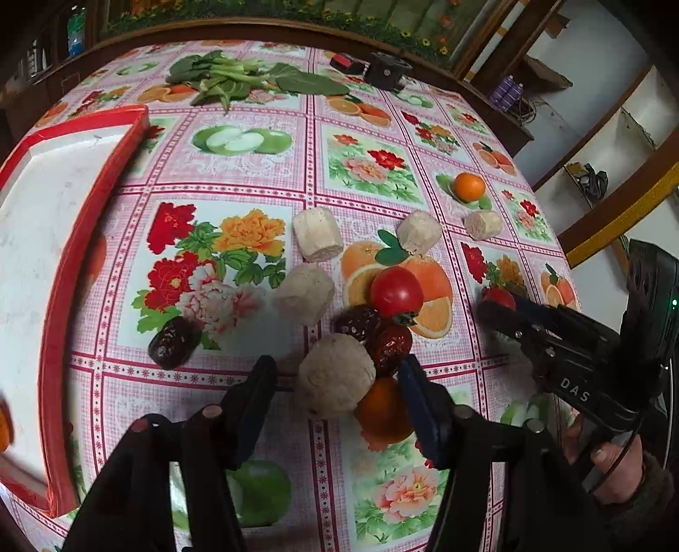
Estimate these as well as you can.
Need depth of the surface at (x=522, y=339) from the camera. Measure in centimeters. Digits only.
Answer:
13.8
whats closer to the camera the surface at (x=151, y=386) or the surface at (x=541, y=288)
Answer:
surface at (x=151, y=386)
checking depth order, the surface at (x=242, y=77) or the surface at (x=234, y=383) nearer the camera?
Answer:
surface at (x=234, y=383)
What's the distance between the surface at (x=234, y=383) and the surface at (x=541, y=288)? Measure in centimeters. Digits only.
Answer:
31.1
